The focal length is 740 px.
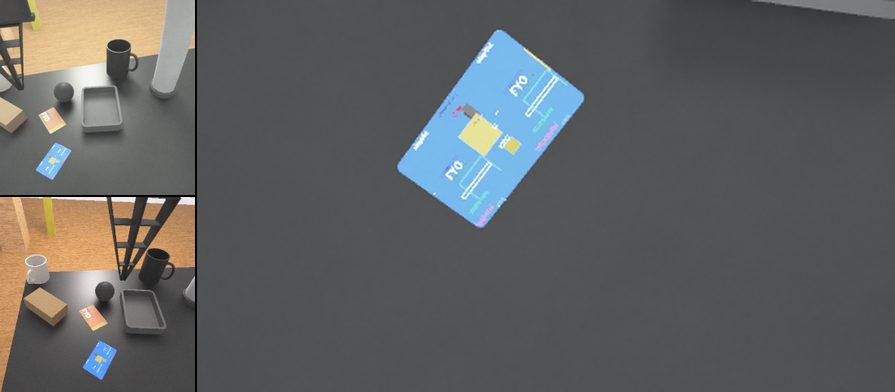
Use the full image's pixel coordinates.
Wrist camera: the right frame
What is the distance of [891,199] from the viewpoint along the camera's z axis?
1.282 ft

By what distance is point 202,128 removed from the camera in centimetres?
35.9

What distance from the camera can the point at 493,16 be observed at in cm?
35.3

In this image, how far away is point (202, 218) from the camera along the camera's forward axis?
0.372 meters

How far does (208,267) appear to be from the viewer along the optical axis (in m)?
0.380

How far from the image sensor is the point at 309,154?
36.6 cm

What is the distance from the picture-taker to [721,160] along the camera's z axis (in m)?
0.379

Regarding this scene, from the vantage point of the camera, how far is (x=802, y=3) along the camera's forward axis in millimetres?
330
